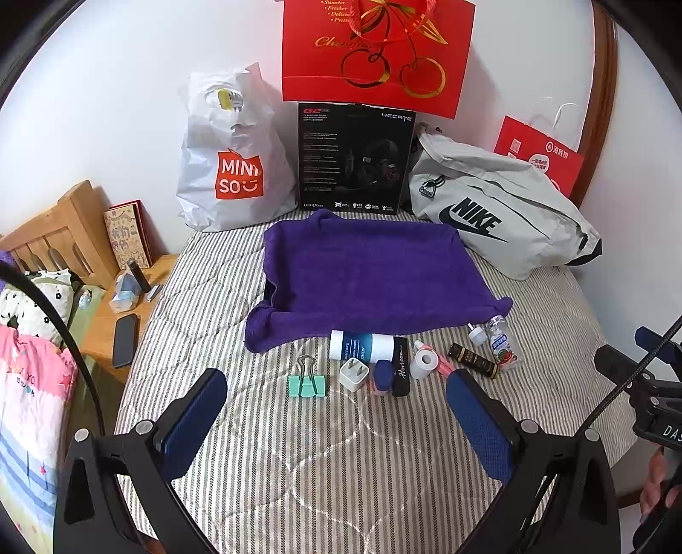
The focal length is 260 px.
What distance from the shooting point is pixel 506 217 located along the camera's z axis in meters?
0.384

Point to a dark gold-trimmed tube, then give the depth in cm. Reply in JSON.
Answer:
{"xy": [473, 360], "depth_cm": 31.2}

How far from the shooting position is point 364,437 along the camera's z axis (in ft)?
0.844

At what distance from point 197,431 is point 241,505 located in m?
0.216

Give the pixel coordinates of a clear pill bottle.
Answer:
(503,341)

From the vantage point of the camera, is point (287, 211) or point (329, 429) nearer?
point (329, 429)

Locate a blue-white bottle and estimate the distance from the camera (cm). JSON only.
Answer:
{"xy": [362, 346], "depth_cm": 29.8}

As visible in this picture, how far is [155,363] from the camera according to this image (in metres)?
0.295

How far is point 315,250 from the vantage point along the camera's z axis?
0.445m

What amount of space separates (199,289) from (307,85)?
0.390 meters

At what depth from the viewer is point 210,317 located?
35.4 centimetres

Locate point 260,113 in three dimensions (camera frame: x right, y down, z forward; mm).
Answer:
(-119, -280, 318)

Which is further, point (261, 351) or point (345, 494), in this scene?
point (261, 351)

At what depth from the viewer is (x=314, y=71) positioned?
1.027 ft

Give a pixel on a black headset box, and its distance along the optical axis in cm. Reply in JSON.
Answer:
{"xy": [356, 158], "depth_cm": 44.4}

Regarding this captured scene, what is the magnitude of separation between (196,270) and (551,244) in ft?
2.077

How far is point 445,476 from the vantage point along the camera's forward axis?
0.731ft

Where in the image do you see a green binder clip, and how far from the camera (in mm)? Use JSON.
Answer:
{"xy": [307, 384], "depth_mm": 287}

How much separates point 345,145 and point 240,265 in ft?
0.947

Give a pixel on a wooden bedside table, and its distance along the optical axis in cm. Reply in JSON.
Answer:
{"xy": [141, 294], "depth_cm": 58.0}

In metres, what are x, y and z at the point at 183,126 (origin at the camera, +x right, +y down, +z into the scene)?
(-0.360, -0.396, 0.437)

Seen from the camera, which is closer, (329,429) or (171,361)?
(329,429)

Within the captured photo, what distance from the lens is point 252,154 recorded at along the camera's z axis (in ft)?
1.135
